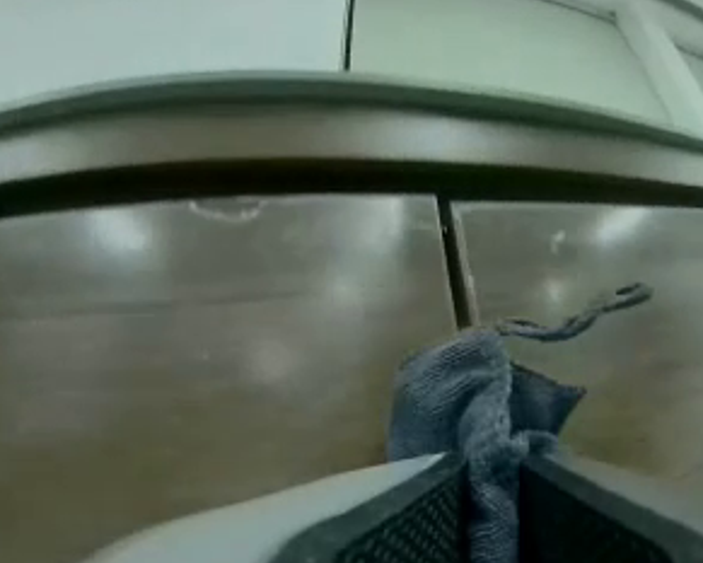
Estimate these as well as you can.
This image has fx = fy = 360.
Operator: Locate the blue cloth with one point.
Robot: (484,392)
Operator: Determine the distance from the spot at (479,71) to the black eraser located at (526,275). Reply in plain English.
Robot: This image doesn't seem to have a black eraser in it.
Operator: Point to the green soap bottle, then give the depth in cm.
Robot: I can't find the green soap bottle in this picture.
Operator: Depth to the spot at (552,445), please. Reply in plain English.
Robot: 9.2 centimetres, roughly.
